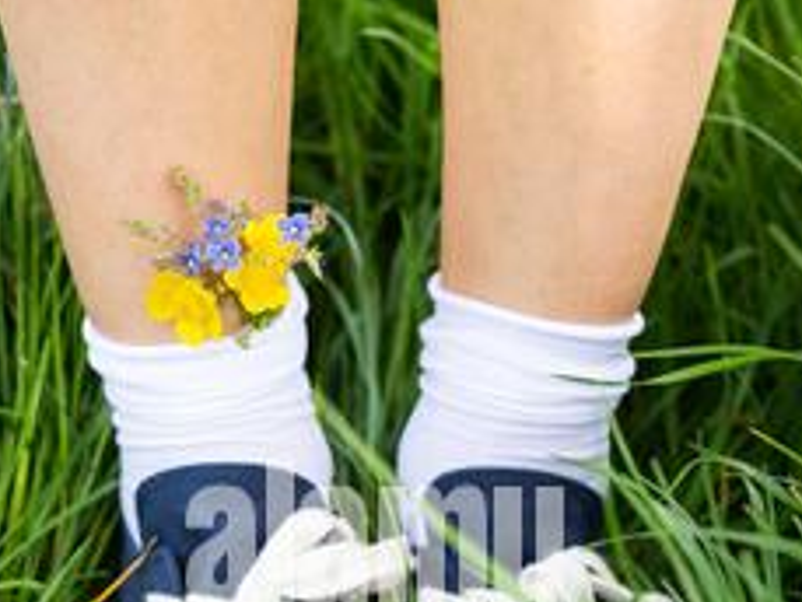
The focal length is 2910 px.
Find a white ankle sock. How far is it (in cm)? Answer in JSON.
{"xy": [211, 404], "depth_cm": 92.8}
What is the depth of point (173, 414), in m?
0.932
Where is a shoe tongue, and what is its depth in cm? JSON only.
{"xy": [502, 523], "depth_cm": 95.3}
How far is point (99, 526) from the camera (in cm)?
101.3
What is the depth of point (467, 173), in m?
0.928
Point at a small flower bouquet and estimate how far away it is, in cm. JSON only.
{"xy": [225, 264], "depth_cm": 89.5}
